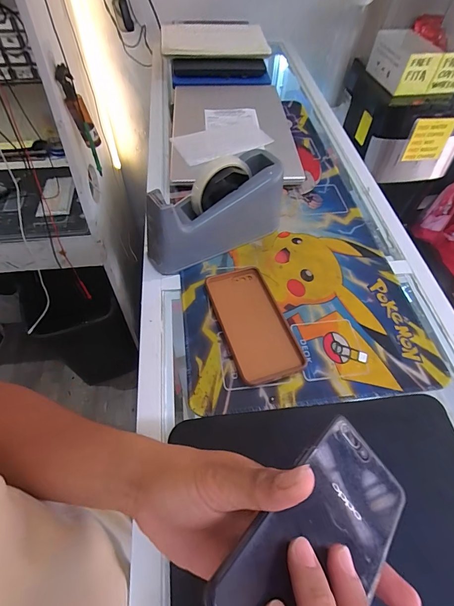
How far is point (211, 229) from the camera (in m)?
0.400
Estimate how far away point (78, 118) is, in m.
0.736
